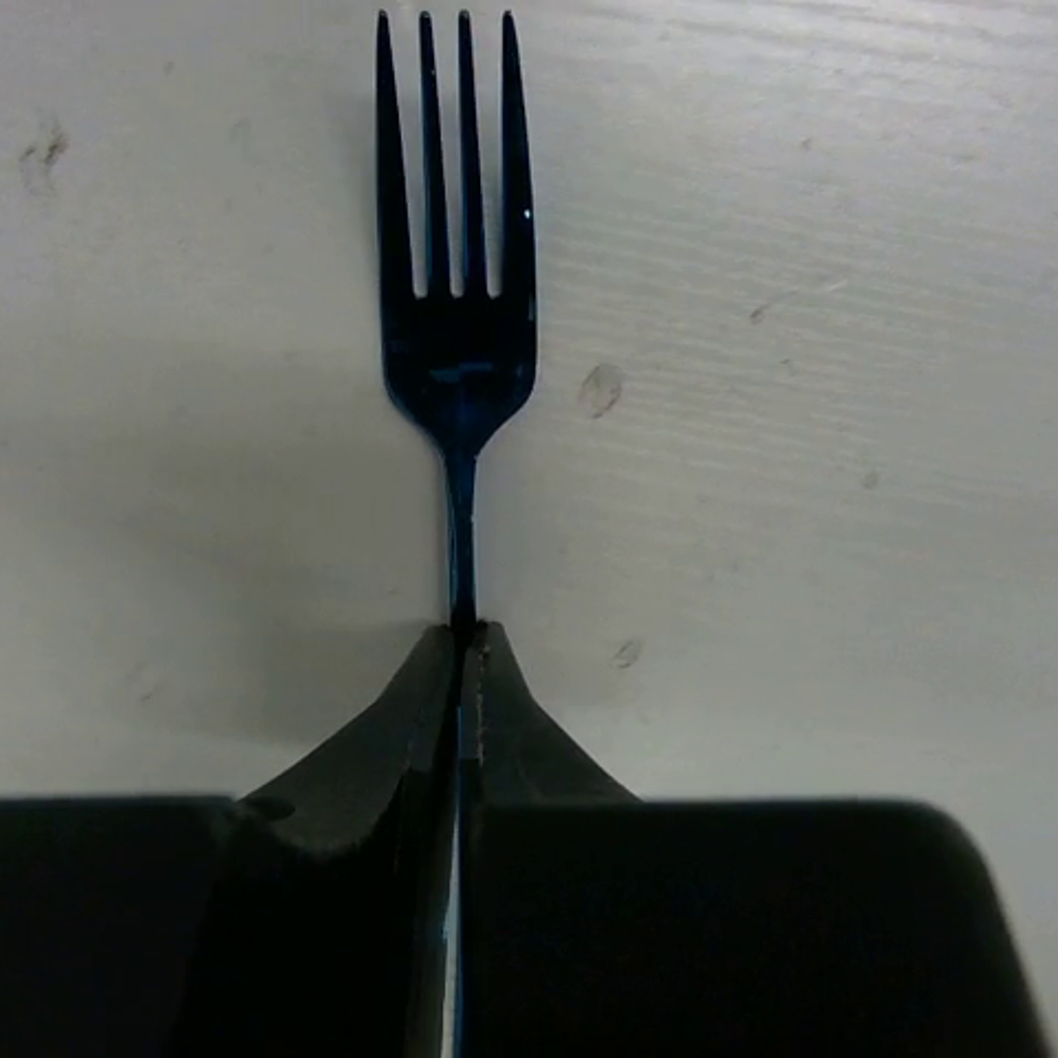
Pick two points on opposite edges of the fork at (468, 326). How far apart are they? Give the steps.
Real size ≈ 2.3 cm
Edges: (382, 326), (534, 326)
Size in the image = 534 − 382 = 152 px
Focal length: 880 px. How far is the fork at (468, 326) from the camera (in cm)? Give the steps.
Distance = focal length × real size ÷ size in the image = 880 × 2.3 ÷ 152 = 13.3 cm
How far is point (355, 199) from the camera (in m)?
0.13
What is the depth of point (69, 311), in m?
0.14
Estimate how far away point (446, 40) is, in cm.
12.3
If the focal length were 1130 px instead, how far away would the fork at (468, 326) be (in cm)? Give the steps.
Distance = focal length × real size ÷ size in the image = 1130 × 2.3 ÷ 152 = 17.1 cm
